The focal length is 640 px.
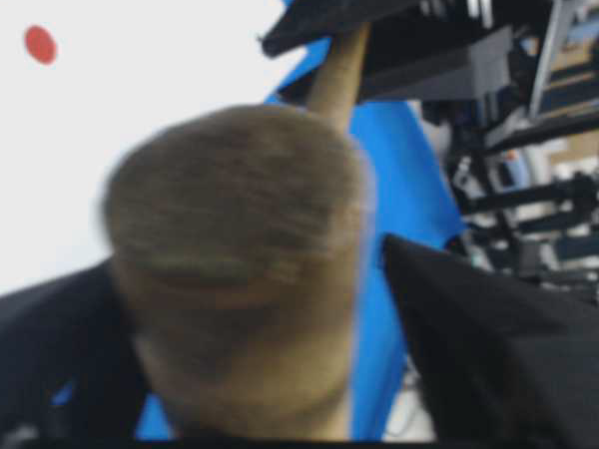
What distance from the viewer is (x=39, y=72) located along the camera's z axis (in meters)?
0.300

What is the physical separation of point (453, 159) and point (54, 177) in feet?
1.971

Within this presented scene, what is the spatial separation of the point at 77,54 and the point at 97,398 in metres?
0.240

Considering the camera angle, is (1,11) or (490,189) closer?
(1,11)

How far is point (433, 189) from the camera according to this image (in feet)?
2.349

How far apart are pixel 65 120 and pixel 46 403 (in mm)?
262

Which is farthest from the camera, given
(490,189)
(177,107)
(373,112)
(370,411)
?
(490,189)

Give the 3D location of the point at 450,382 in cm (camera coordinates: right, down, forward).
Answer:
(3.1, 3.2, 13.0)

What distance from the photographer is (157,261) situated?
78 millimetres

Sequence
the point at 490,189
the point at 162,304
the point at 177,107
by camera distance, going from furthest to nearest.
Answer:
the point at 490,189 > the point at 177,107 > the point at 162,304

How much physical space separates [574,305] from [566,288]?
80.4 centimetres

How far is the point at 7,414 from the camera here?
3.49 inches

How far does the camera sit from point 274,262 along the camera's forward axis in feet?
0.248

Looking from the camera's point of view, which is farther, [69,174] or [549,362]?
[69,174]

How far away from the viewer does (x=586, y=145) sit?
3658 millimetres

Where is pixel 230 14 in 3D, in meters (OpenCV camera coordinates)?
(-0.050, -0.152, 0.459)

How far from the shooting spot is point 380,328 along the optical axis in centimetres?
58.0

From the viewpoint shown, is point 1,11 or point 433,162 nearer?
point 1,11

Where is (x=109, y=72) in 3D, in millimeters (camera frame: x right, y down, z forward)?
(-102, -82, 340)

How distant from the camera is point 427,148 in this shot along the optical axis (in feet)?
2.282

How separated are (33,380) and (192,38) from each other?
364 millimetres

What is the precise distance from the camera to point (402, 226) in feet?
2.136

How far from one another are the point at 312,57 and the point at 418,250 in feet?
1.443
